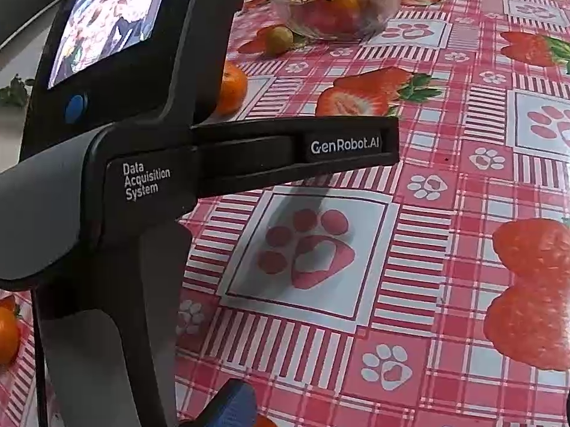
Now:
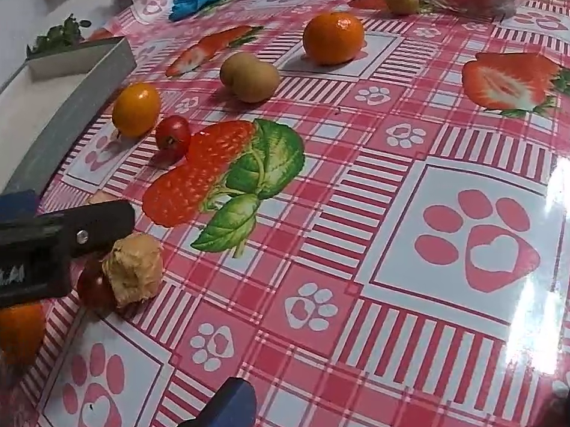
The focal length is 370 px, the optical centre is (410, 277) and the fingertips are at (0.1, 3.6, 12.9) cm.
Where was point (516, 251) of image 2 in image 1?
[334, 252]
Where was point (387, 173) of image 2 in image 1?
[243, 205]
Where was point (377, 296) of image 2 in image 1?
[229, 304]
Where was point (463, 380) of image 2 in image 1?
[286, 359]
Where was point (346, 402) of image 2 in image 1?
[210, 383]
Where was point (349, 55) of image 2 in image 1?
[226, 105]
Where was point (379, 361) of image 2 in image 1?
[230, 351]
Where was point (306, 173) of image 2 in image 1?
[187, 215]
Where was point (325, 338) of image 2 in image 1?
[197, 338]
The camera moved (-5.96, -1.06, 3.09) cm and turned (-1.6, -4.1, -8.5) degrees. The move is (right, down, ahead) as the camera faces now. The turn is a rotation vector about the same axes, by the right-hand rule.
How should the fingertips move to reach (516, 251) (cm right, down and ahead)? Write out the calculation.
Match in image 1: (334, 252)
Lens distortion: small
Without the rotation = (334, 252) rotated by (1.6, 4.1, 8.5) degrees = (366, 233)
Disparity in x = 366 - 516 = -150 px
Pixels from centre = 366 - 410 = -44 px
Depth = (focal length * move right - pixels from centre * move ahead) / disparity = (370 * (-5.96) - (-44) * 3.09) / (-150) = (-2205.2 - (-135.96)) / (-150) = -2069.24 / (-150) = 13.8 cm
Right of the camera = (x - centre x) * depth / focal length = (516 - 410) * 13.8 / 370 = 4.0 cm
Down from the camera = (y - centre y) * depth / focal length = (251 - 277) * 13.8 / 370 = -1.0 cm
From the fingertips = (right, down, depth) - fingertips = (4.0, -1.0, 13.8) - (0.1, 3.6, 12.9) = (3.9, -4.6, 0.9) cm
If I closed now, would that point be between the fingertips? no
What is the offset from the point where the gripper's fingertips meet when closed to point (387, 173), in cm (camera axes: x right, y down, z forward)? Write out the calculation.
Match in image 1: (243, 205)
Lens distortion: too large to triangulate
Depth: about 15.6 cm
Right of the camera = (x - centre x) * depth / focal length = (387 - 410) * 15.6 / 370 = -1.0 cm
Down from the camera = (y - centre y) * depth / focal length = (173 - 277) * 15.6 / 370 = -4.4 cm
From the fingertips = (right, down, depth) - fingertips = (-1.0, -4.4, 15.6) - (0.1, 3.6, 12.9) = (-1.1, -8.0, 2.7) cm
If I closed now, would that point be between the fingertips? no
